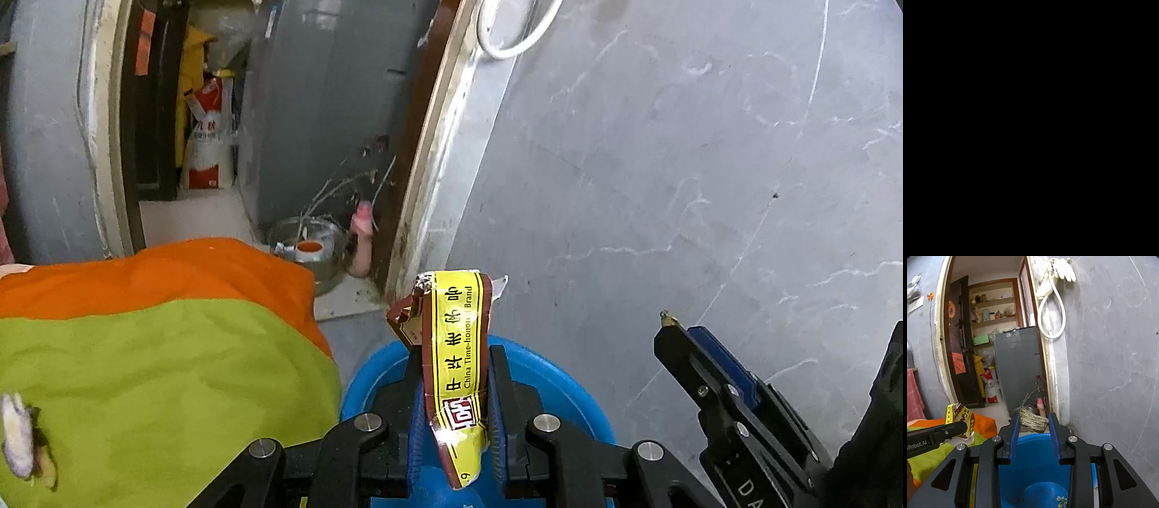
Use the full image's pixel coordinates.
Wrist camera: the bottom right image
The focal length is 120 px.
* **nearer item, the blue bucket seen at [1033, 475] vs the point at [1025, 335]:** The blue bucket seen at [1033, 475].
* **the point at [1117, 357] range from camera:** 15 inches.
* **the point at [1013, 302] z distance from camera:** 70 inches.
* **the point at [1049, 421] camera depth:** 4 inches.
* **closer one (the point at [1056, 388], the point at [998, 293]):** The point at [1056, 388].
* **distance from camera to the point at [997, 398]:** 64 inches.
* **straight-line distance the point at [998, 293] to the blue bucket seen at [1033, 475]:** 96 inches.
